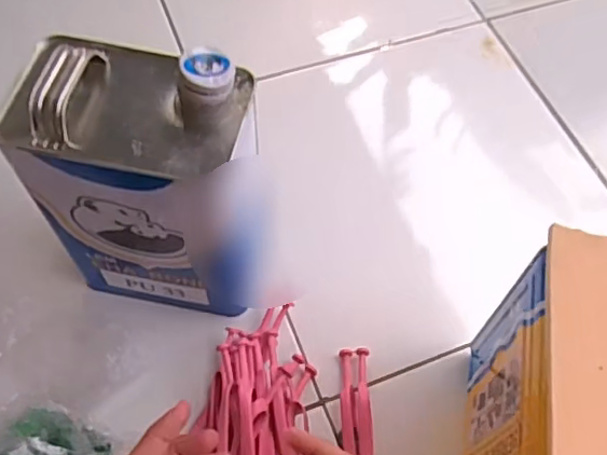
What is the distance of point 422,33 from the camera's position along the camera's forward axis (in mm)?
794

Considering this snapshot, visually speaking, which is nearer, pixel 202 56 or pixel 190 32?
pixel 202 56

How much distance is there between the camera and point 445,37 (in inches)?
30.96

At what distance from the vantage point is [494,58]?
30.90 inches

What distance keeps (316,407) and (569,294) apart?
0.289 metres

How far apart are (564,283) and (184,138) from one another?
10.49 inches

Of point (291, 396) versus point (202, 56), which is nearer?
point (202, 56)

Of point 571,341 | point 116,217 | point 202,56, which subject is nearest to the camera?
point 571,341

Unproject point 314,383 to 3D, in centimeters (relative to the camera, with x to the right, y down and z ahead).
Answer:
(1.0, 14.7, 58.5)

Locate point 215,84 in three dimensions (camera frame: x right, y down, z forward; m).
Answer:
(-0.059, -0.096, 0.422)

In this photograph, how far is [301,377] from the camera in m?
0.579

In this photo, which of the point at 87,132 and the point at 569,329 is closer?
the point at 569,329

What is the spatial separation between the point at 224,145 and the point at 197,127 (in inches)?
0.93

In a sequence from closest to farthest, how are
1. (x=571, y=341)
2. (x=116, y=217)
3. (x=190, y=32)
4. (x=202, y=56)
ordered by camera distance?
(x=571, y=341), (x=202, y=56), (x=116, y=217), (x=190, y=32)

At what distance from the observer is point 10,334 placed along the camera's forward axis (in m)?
0.551

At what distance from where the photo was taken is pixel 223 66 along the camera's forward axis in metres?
0.428

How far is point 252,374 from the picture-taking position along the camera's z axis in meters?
0.560

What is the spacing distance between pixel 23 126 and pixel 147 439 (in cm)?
24.5

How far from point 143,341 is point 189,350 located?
43mm

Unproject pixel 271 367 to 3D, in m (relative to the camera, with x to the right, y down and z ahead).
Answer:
(-0.029, 0.127, 0.563)

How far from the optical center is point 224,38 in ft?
2.615

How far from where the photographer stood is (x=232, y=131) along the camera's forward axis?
0.440m

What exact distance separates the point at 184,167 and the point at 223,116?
0.048 meters
